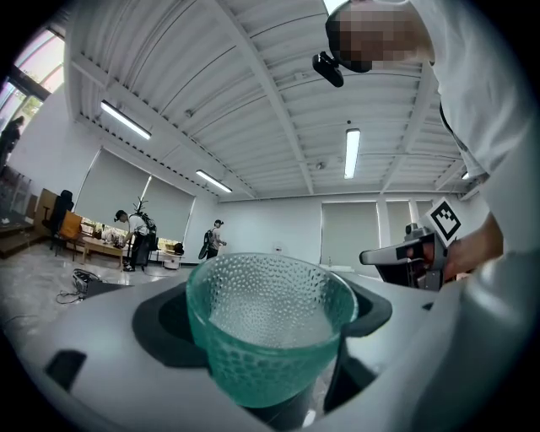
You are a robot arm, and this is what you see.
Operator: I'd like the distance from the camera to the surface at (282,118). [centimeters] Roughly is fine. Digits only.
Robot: 146
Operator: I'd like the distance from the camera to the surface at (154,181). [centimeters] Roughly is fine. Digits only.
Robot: 306
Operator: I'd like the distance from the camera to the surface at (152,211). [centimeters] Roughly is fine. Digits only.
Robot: 303
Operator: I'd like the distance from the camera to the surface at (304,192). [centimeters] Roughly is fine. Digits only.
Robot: 366
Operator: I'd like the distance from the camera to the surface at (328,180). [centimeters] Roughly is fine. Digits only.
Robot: 307
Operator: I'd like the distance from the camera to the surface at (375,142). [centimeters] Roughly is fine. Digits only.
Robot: 165
